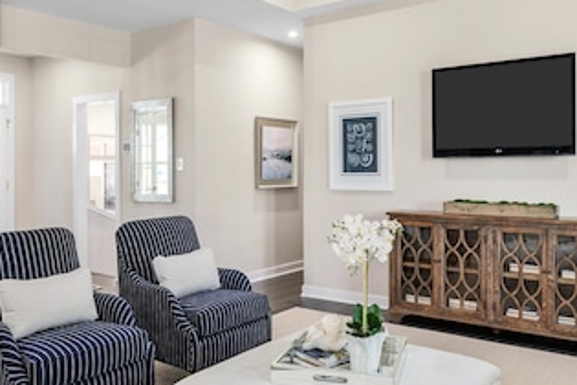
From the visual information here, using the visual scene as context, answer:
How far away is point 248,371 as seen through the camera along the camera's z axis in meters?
2.18

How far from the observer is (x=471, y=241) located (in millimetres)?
4091

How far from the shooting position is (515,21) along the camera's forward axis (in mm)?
4304

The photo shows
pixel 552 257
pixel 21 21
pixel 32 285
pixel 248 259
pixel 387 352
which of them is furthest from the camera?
pixel 248 259

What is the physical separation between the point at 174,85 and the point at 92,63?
0.92 metres

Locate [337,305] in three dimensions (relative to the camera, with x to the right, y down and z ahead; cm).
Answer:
(45, 102, 509)

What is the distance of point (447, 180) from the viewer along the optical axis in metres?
4.63

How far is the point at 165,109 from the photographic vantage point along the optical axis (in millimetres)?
5665

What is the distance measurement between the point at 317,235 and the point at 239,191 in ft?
3.46

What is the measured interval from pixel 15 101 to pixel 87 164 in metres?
1.25

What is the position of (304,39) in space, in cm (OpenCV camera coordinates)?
(16, -145, 550)

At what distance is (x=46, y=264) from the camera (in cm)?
293

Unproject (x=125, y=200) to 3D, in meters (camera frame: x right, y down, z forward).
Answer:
(-1.75, 0.10, 6.15)

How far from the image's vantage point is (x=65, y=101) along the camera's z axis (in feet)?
22.4

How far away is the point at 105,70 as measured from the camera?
6.37 metres

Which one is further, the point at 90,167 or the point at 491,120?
the point at 90,167

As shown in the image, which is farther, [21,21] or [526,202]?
[21,21]

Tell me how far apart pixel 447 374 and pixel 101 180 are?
563cm

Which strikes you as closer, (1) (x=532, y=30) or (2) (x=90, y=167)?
(1) (x=532, y=30)

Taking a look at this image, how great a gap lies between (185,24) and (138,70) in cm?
82

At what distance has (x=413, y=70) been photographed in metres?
4.82

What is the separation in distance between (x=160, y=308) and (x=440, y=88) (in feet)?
9.22

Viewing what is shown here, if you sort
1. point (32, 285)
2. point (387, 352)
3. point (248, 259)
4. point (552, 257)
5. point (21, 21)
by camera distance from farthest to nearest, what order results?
1. point (248, 259)
2. point (21, 21)
3. point (552, 257)
4. point (32, 285)
5. point (387, 352)
